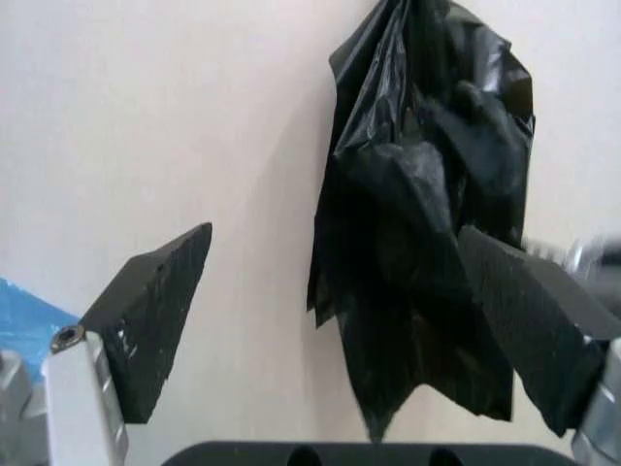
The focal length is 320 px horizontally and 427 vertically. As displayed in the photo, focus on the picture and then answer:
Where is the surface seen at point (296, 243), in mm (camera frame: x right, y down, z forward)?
(-18, 9, 486)

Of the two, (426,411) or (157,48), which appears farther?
(426,411)

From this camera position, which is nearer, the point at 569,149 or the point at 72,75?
the point at 72,75

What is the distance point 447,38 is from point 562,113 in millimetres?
298

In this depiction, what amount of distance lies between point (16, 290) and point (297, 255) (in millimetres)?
378

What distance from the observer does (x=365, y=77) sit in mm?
389

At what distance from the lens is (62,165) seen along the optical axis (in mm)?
394

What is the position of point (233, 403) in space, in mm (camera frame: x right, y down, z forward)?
(-122, 206, 513)

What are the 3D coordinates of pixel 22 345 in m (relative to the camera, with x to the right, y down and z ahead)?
(-0.349, 0.101, 0.381)

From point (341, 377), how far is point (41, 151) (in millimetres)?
496

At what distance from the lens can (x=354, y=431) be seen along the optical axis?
0.573 meters

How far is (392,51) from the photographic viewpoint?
1.295 feet

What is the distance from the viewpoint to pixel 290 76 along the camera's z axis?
17.11 inches

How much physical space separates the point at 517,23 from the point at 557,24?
0.075 metres

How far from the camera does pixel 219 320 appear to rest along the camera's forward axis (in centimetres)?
48.2

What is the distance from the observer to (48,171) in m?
0.391

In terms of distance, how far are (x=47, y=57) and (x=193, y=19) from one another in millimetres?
172

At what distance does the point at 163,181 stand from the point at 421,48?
1.215 ft

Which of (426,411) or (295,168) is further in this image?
(426,411)

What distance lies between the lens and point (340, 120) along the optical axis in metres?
0.380

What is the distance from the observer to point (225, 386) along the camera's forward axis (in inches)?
19.87
